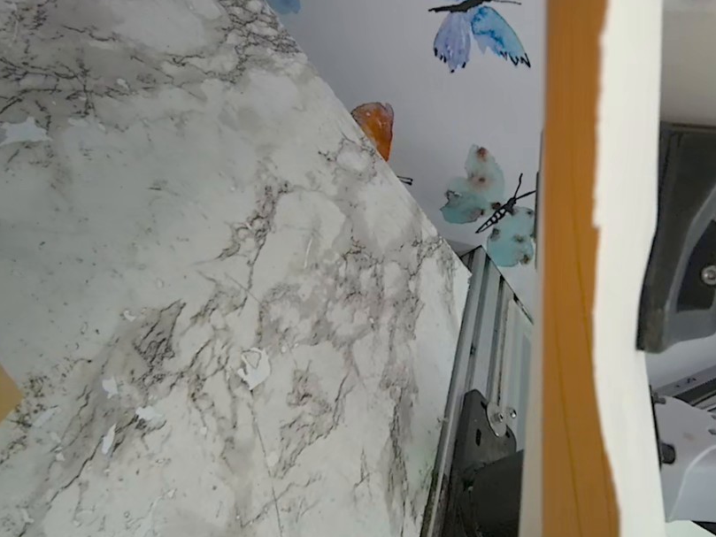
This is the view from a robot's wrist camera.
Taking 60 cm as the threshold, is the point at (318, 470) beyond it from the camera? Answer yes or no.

no

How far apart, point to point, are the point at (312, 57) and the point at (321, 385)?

36.7 cm

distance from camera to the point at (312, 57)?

64.2 cm

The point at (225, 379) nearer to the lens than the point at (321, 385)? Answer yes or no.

yes

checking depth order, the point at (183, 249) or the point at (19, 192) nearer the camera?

the point at (19, 192)

